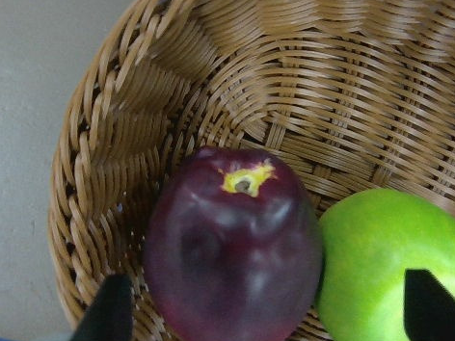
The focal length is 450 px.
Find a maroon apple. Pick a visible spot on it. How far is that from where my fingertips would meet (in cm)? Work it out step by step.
Where the fingertips would meet: at (264, 281), depth: about 16.0 cm
Maroon apple: at (232, 248), depth: about 16.7 cm
Forward = object depth - fingertip depth = 16.7 - 16.0 = 0.7 cm
Right of the fingertips: about -1.1 cm
Down from the fingertips: about -1.0 cm
Distance = sqrt(forward^2 + right^2 + down^2) = sqrt(0.7^2 + (-1.1)^2 + (-1.0)^2) = 1.6 cm
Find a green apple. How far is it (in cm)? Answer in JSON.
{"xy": [382, 231], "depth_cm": 18.4}
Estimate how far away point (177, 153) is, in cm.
23.4
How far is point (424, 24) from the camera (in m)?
0.215
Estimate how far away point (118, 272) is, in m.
0.209
